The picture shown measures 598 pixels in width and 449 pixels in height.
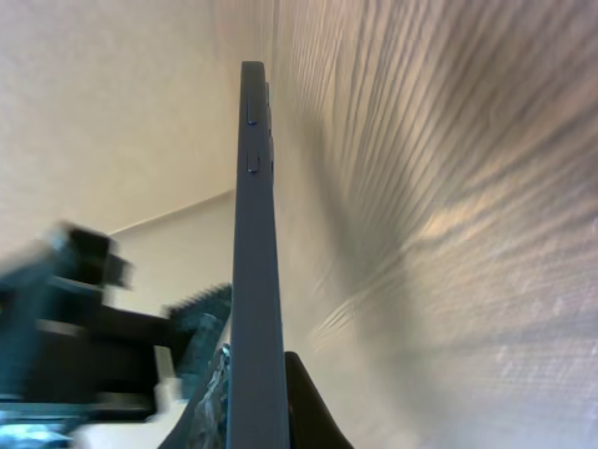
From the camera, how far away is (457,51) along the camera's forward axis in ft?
0.587

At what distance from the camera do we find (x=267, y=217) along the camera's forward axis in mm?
95

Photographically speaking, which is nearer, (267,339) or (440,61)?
(267,339)

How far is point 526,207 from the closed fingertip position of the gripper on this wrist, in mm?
143

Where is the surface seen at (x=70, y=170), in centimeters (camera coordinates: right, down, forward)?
(-38.2, -9.0, 64.6)

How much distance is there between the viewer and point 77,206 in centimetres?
75.7

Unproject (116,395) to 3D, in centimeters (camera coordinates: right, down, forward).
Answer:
(-10.8, 10.1, 23.1)

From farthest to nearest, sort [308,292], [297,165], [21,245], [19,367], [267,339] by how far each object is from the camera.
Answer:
[21,245] → [308,292] → [297,165] → [19,367] → [267,339]

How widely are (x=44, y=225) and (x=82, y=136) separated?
28.4 cm

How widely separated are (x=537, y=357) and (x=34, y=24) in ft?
1.735

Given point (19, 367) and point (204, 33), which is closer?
point (19, 367)

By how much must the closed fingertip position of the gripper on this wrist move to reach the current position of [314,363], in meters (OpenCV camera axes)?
(0.039, 0.266, 0.785)

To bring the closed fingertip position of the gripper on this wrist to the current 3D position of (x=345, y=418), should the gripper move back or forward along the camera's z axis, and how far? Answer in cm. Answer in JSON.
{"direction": "back", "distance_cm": 3.1}

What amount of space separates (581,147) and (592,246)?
0.129ft

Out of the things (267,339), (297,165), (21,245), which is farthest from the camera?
(21,245)

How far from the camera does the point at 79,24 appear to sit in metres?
0.431

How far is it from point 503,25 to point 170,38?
454 mm

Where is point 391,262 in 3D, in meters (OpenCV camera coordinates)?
(0.073, 0.030, 0.327)

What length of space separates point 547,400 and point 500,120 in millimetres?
153

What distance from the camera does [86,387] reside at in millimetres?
217

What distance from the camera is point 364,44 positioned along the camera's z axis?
9.38 inches

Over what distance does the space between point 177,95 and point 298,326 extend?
0.557 metres

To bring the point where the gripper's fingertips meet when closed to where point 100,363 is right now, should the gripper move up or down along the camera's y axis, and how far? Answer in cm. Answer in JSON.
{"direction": "down", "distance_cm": 4.9}

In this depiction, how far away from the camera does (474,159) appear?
0.650 feet

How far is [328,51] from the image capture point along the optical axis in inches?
11.01

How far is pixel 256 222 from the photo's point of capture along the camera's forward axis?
0.094m

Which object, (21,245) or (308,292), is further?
(21,245)
